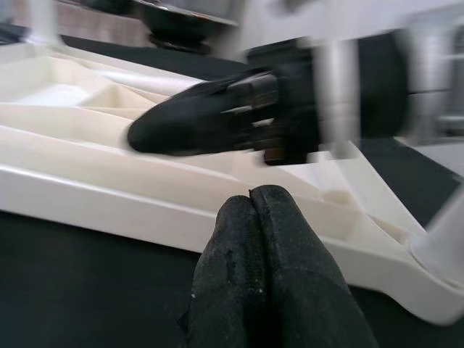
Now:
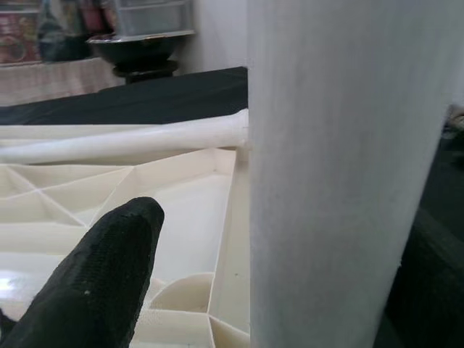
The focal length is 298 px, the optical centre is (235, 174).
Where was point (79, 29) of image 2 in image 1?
out of view
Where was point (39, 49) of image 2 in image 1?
out of view
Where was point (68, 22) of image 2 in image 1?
out of view
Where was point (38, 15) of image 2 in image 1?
out of view
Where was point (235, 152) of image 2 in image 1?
hidden
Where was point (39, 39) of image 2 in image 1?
out of view
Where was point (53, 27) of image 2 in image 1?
out of view
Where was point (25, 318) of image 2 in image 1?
on the gripper
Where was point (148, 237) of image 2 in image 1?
on the gripper
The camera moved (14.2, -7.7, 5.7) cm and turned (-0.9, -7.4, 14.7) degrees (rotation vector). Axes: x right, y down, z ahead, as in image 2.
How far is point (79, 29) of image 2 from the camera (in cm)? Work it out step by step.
Same point in image 1: out of view, so can't triangulate
Depth by eye ≈ 112.8 cm
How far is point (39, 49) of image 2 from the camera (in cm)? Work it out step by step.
Same point in image 1: out of view, so can't triangulate
Depth by eye ≈ 108.4 cm
